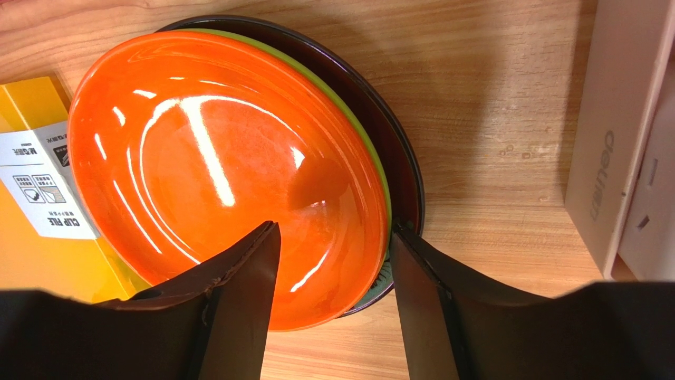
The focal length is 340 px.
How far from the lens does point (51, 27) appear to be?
0.167 metres

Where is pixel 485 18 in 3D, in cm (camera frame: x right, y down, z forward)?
(5.3, -5.9, 11.8)

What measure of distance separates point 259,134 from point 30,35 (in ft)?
0.455

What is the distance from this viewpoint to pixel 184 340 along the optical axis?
61mm

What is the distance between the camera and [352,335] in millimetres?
220

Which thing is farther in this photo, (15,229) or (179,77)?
(15,229)

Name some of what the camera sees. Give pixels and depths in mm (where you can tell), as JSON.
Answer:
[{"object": "dark plate", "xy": [403, 170]}, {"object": "green plate", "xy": [363, 133], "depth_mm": 122}]

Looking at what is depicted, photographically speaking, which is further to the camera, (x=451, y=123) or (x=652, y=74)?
(x=451, y=123)

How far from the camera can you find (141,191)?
177mm

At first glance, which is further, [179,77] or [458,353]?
[179,77]

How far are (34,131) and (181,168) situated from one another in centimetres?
8.7

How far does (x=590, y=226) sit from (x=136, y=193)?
201mm

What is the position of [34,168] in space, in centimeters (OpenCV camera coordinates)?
(-16.9, -1.2, 19.0)

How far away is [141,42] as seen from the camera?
12.2 centimetres

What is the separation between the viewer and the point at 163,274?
0.186 m

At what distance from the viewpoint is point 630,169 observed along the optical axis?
3.55 inches

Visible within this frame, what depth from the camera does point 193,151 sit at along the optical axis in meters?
0.160

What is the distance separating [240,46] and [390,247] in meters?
0.094
